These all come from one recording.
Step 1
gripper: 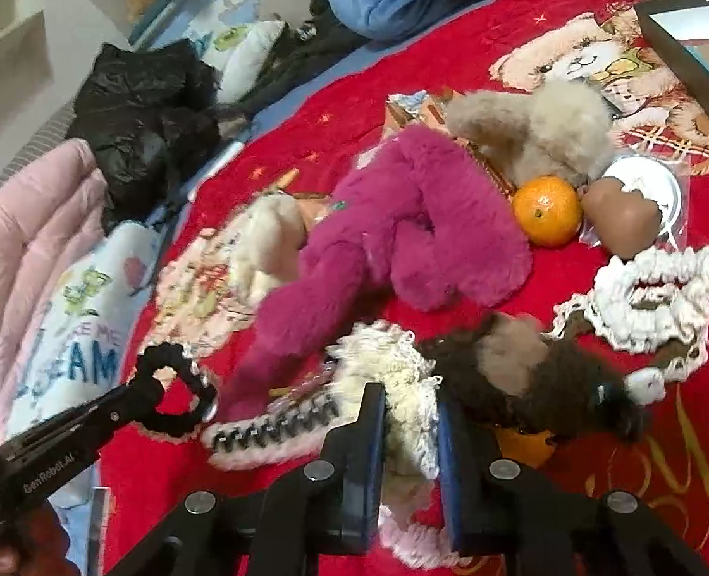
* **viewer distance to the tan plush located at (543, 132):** 6.8 inches.
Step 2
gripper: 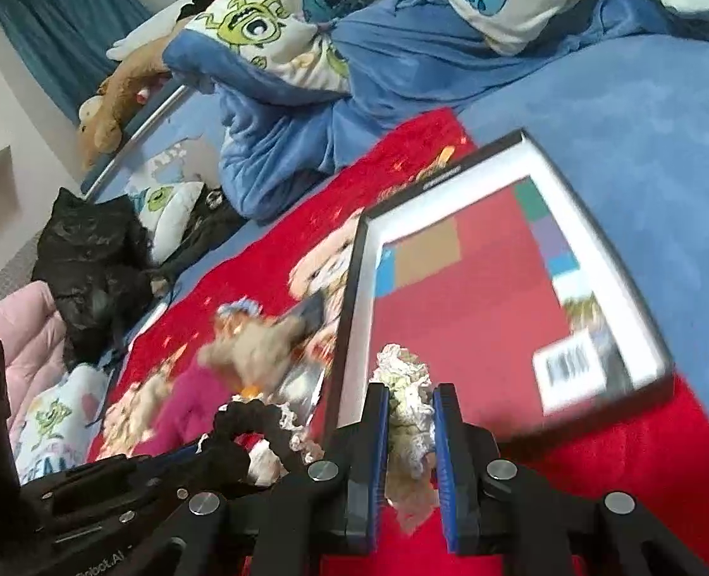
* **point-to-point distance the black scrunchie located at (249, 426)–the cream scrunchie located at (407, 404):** 3.4 inches.
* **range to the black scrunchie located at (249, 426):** 6.5 inches.
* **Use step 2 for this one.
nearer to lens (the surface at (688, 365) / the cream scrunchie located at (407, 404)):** The cream scrunchie located at (407, 404).
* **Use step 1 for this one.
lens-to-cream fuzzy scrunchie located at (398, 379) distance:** 4.6 inches.
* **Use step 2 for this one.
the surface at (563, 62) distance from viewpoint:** 21.2 inches.
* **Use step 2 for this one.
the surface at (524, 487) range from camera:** 2.6 inches.
